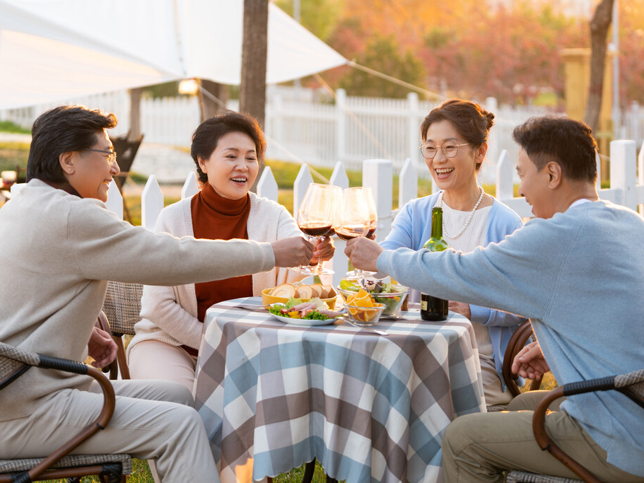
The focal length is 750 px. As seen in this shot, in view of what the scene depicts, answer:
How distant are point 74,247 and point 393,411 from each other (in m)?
1.27

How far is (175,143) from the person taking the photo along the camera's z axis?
60.9ft

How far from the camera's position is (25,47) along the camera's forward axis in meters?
8.83

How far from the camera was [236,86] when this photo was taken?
30.9m

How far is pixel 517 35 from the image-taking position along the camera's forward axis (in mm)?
28502

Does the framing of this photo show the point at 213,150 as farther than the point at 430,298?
Yes

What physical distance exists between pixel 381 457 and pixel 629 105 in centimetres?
2648

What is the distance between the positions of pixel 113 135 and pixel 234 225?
14746mm

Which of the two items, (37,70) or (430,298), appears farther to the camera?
(37,70)

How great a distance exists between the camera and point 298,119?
60.0 ft

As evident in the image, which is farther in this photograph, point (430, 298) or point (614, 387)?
point (430, 298)

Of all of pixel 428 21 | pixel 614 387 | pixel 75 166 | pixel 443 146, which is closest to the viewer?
pixel 614 387

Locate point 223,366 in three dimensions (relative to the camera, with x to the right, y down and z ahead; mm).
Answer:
(-383, 488, 2924)

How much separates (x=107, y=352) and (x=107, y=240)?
0.85 m

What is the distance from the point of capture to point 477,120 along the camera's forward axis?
3741 millimetres

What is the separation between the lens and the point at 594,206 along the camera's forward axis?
2.50 m

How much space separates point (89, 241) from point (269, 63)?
7.99m

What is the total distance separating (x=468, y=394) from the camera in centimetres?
285

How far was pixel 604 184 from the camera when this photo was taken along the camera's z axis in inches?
529

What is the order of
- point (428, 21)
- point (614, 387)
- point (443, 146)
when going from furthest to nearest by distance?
point (428, 21) > point (443, 146) > point (614, 387)

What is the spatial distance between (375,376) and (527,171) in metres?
0.91

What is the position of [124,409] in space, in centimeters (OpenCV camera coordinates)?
(-72, 61, 272)

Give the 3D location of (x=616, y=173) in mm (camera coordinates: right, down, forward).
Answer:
(2262, -521, 5732)
